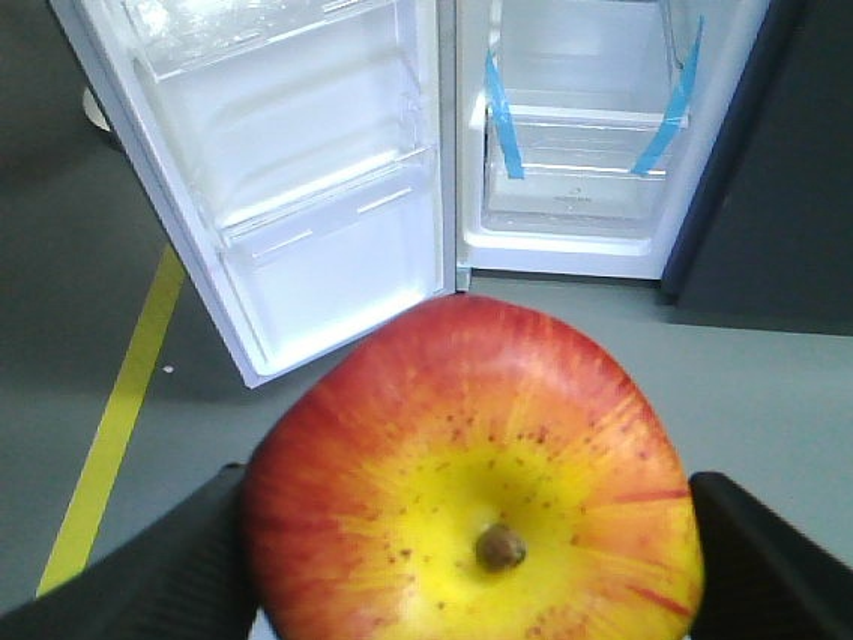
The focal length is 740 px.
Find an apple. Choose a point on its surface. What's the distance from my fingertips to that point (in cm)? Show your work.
Where the fingertips would meet: pixel (479, 521), depth ≈ 12.0 cm
Apple: pixel (472, 532), depth ≈ 8.1 cm
Forward = object depth - fingertip depth = 8.1 - 12.0 = -3.9 cm
Right of the fingertips ≈ -0.1 cm
Down from the fingertips ≈ -0.9 cm
Distance = √(forward² + right² + down²) = √((-3.9)² + (-0.1)² + (-0.9)²) = 4.0 cm
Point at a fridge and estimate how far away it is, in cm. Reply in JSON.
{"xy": [338, 156], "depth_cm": 97.5}
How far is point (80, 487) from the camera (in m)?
1.216
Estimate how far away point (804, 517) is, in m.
1.140
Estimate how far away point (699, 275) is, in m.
1.203
